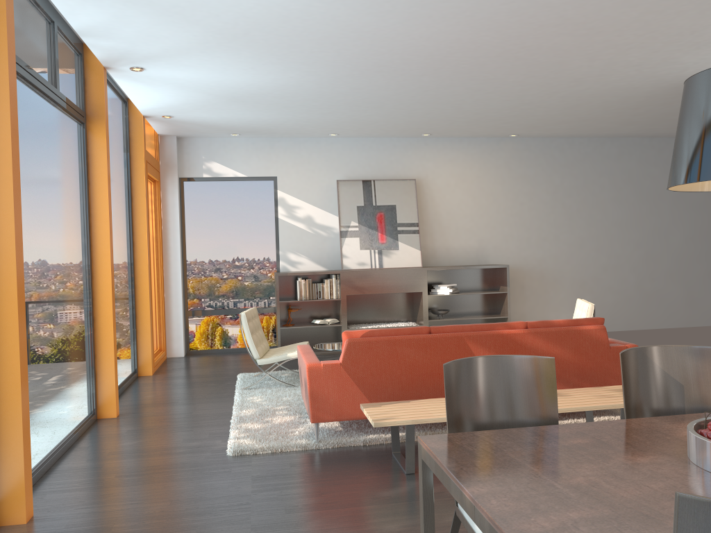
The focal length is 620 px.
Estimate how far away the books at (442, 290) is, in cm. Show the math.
Edges: (431, 290), (457, 290)
Actual span ≈ 39.0 cm
Span in the image = 457 − 431 = 26 px
Depth = focal length × actual span ÷ span in the image = 620 × 39.0 ÷ 26 = 930.0 cm
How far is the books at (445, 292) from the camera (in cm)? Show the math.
Edges: (429, 292), (458, 292)
Actual span ≈ 42.2 cm
Span in the image = 458 − 429 = 29 px
Depth = focal length × actual span ÷ span in the image = 620 × 42.2 ÷ 29 = 902.2 cm
